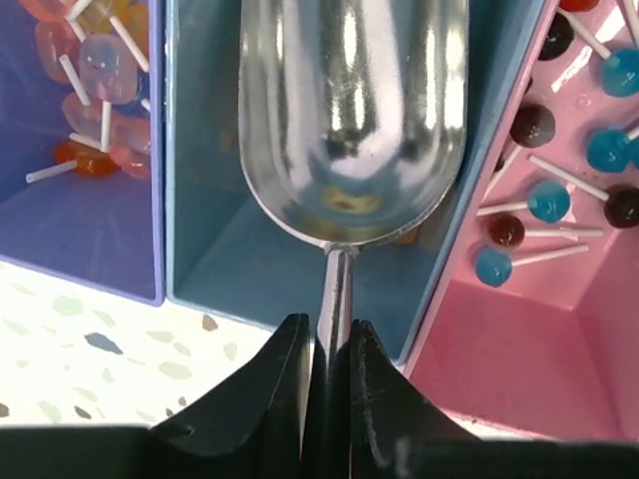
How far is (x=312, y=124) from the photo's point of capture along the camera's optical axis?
0.14 metres

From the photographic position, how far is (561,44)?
15.5 centimetres

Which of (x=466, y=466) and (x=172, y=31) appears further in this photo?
(x=172, y=31)

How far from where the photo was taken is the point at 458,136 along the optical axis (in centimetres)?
13.1

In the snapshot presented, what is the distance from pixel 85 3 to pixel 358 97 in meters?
0.12

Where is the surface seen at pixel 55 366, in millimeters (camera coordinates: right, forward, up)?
(-154, 311, -75)

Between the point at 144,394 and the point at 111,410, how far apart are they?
34 mm

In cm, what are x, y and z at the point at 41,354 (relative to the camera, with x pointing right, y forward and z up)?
(-16.0, 30.7, -6.7)

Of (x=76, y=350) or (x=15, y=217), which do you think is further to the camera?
(x=76, y=350)

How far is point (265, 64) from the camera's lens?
0.447ft

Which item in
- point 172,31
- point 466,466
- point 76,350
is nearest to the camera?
point 466,466

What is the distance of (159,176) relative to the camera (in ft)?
0.51

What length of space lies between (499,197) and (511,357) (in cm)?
6.2

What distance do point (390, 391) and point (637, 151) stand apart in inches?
5.25

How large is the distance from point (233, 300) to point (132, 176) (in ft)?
0.27

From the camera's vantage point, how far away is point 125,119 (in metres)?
0.21

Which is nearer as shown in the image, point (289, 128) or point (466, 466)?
point (466, 466)

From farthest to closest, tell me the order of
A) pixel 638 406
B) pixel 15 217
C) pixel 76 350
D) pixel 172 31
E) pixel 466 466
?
pixel 76 350, pixel 15 217, pixel 638 406, pixel 172 31, pixel 466 466

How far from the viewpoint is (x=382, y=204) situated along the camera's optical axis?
0.14m

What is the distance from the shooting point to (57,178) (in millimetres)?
222

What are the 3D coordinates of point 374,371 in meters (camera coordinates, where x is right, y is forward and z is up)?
(0.011, 0.107, -0.027)

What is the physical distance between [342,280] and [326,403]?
0.03 metres

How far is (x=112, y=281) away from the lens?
0.622 ft
